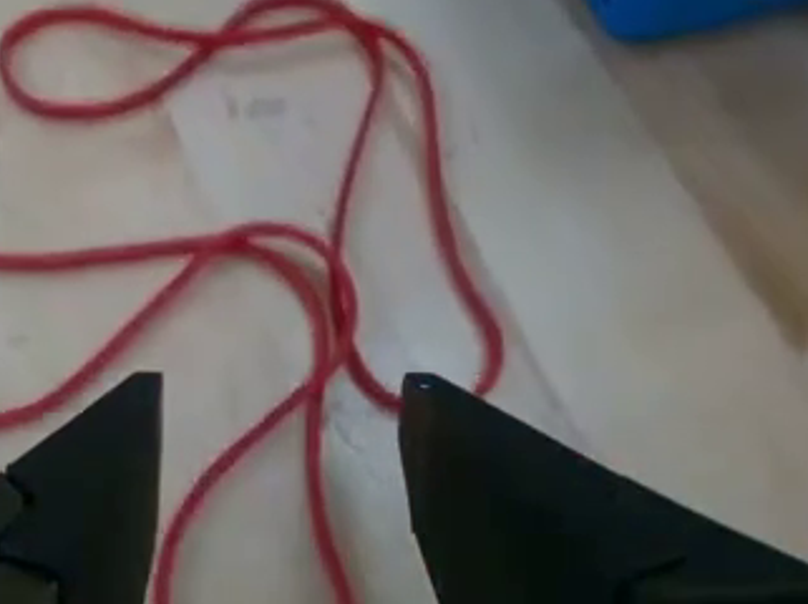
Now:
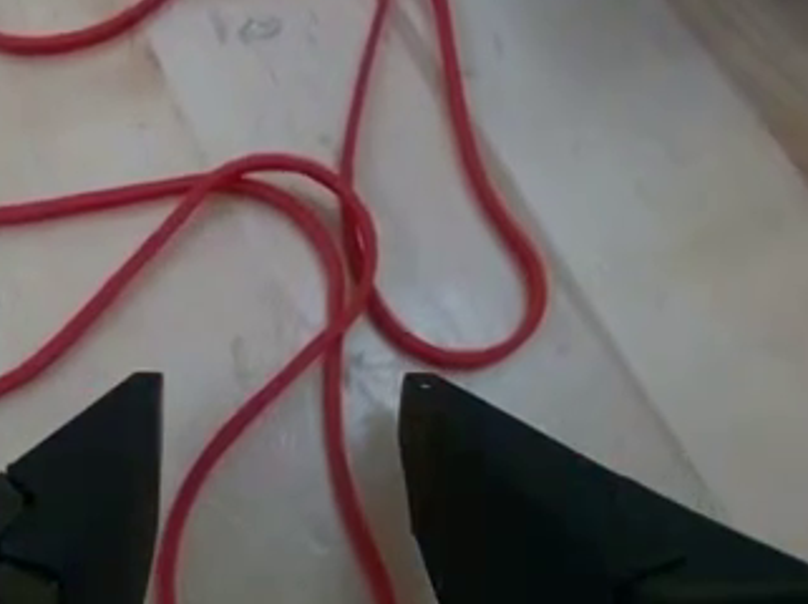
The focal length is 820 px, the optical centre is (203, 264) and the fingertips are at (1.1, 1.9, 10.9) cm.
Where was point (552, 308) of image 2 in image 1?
[508, 367]
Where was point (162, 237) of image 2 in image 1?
[173, 290]
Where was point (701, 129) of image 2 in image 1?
[650, 219]
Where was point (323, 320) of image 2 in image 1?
[308, 371]
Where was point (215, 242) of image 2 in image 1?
[219, 297]
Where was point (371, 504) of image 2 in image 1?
[341, 534]
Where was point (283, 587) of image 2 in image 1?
out of view
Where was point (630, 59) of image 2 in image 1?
[594, 150]
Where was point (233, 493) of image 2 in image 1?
[223, 520]
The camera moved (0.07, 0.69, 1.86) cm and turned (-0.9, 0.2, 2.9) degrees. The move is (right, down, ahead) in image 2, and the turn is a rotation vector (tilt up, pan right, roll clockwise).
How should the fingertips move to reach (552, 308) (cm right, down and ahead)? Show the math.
Same point in image 1: (508, 367)
Lens distortion: small
With the camera's turn undone = (508, 367) rotated by (0.9, -0.2, -2.9) degrees = (509, 338)
Parallax in x = 509 - 552 = -43 px
Pixels from centre = 509 - 203 = 306 px
Depth = (focal length * move right - pixels from centre * move ahead) / parallax = (820 * 0.07 - 306 * 1.86) / (-43) = (57.4 - 569.16) / (-43) = -511.76 / (-43) = 11.9 cm
Right of the camera = (x - centre x) * depth / focal length = (552 - 203) * 11.9 / 820 = 5.1 cm
Down from the camera = (y - centre y) * depth / focal length = (308 - 264) * 11.9 / 820 = 0.6 cm
From the fingertips = (right, down, depth) - fingertips = (5.1, 0.6, 11.9) - (1.1, 1.9, 10.9) = (4.0, -1.3, 1.0) cm
Is that point where the fingertips would close? maybe
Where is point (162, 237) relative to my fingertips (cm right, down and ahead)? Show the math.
Same point in image 1: (173, 290)
Lens distortion: small
With the camera's turn undone = (173, 290) rotated by (0.9, -0.2, -2.9) degrees = (171, 279)
Parallax in y = 279 - 237 = 42 px
Pixels from centre = 279 - 264 = 15 px
Depth = (focal length * move down - pixels from centre * move ahead) / parallax = (820 * 0.69 - 15 * 1.86) / 42 = (565.8 - 27.9) / 42 = 537.9 / 42 = 12.8 cm
Right of the camera = (x - centre x) * depth / focal length = (162 - 203) * 12.8 / 820 = -0.6 cm
Down from the camera = (y - centre y) * depth / focal length = (237 - 264) * 12.8 / 820 = -0.4 cm
From the fingertips = (right, down, depth) - fingertips = (-0.6, -0.4, 12.8) - (1.1, 1.9, 10.9) = (-1.7, -2.3, 1.9) cm
Is that point where the fingertips would close? no
